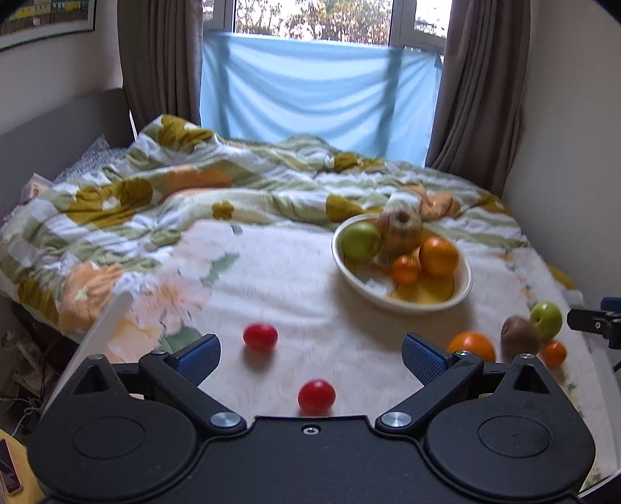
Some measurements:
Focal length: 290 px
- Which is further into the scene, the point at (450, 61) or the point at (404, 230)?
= point at (450, 61)
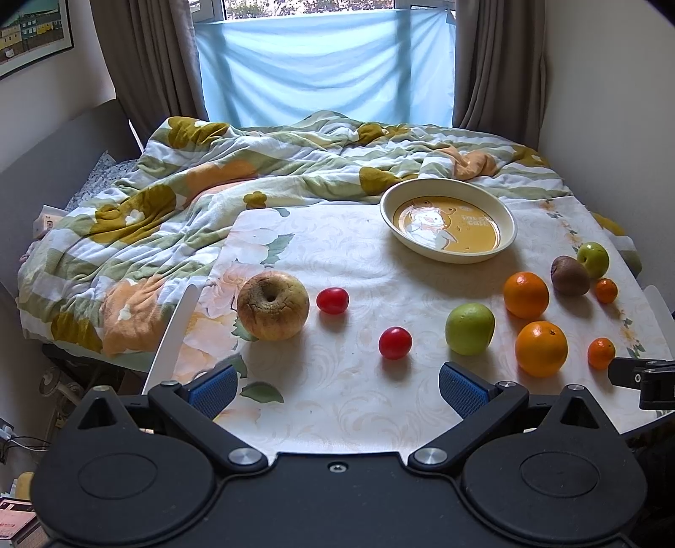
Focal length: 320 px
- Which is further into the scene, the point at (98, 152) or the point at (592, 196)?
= point at (98, 152)
